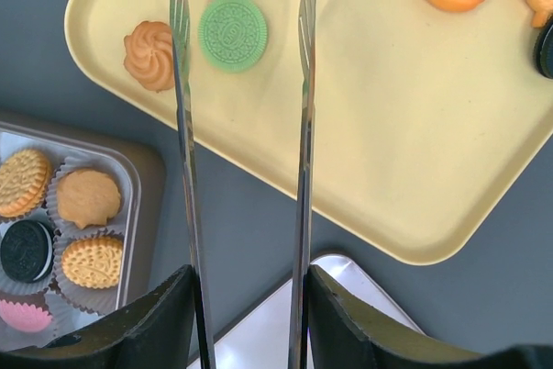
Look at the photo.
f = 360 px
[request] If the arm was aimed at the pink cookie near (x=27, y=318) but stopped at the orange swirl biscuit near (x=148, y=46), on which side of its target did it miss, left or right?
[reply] right
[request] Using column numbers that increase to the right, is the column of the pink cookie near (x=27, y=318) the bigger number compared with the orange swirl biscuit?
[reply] no
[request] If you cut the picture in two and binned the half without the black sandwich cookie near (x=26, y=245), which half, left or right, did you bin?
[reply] right
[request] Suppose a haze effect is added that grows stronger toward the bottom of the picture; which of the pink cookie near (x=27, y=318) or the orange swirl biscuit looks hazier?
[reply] the pink cookie
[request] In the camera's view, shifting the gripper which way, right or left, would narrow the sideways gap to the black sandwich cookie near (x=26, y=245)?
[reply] left
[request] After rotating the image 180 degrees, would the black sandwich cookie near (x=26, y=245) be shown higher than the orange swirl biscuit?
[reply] yes
